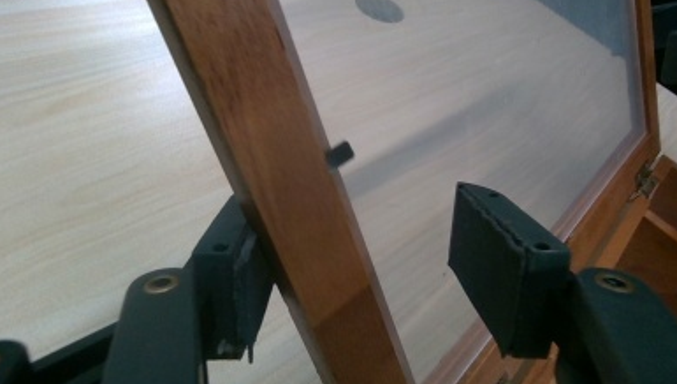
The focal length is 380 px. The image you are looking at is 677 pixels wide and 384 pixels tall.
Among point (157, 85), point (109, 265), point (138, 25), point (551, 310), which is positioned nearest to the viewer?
point (551, 310)

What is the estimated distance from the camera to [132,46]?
25.0cm

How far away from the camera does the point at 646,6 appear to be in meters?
0.218

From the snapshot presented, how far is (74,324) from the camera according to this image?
150 mm

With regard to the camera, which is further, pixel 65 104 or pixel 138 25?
pixel 138 25

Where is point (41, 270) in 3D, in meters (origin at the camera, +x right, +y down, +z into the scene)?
(-0.127, 0.033, 0.158)

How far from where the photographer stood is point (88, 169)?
191 mm

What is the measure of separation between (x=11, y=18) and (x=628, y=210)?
0.384m

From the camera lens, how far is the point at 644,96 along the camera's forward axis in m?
0.228

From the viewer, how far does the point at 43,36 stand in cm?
23.5

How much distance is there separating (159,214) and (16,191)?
0.065 metres

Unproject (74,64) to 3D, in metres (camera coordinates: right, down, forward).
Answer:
(-0.163, -0.079, 0.228)

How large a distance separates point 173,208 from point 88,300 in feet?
0.179

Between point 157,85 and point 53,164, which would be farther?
point 157,85

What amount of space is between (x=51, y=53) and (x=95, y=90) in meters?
0.042

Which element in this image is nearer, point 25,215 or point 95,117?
point 25,215

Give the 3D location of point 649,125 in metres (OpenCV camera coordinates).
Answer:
(0.186, -0.039, 0.231)

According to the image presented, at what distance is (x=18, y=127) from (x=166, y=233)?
0.101m

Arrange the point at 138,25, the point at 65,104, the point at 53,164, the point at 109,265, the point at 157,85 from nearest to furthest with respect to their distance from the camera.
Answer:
the point at 109,265 < the point at 53,164 < the point at 65,104 < the point at 157,85 < the point at 138,25

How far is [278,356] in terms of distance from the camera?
16.4cm

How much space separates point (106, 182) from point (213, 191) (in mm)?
53

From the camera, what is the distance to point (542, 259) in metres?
0.067

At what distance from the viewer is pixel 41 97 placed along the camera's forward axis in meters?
0.208
